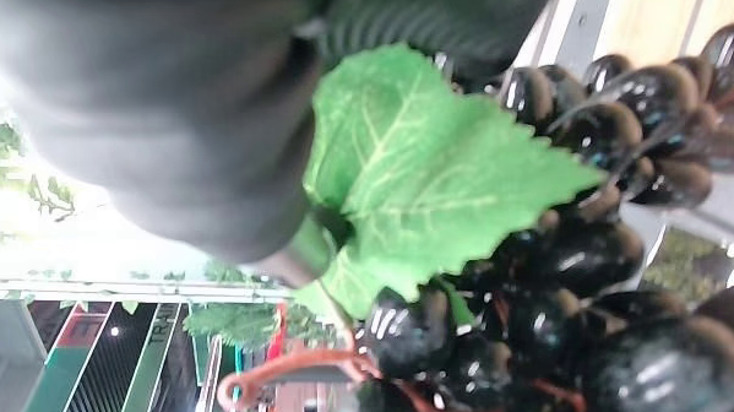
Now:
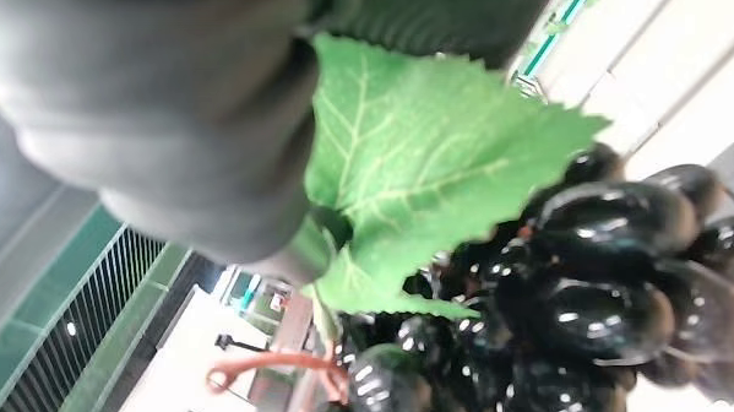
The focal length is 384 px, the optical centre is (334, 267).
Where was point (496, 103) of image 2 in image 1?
moved
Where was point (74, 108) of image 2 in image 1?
on the gripper
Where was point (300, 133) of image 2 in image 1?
on the gripper
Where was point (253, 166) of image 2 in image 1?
on the gripper
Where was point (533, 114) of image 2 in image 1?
moved
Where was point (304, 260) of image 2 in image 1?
on the gripper
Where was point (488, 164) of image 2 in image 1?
moved
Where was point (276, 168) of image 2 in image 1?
on the gripper
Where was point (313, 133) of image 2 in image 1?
on the gripper
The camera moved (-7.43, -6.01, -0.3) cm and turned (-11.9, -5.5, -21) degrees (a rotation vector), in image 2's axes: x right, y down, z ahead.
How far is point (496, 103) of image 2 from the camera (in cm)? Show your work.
In image 1: it moved, so can't triangulate
Estimated depth ~ 8.2 cm
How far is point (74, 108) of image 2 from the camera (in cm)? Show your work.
In image 1: it moves with the camera, so can't triangulate
Estimated depth ~ 4.6 cm
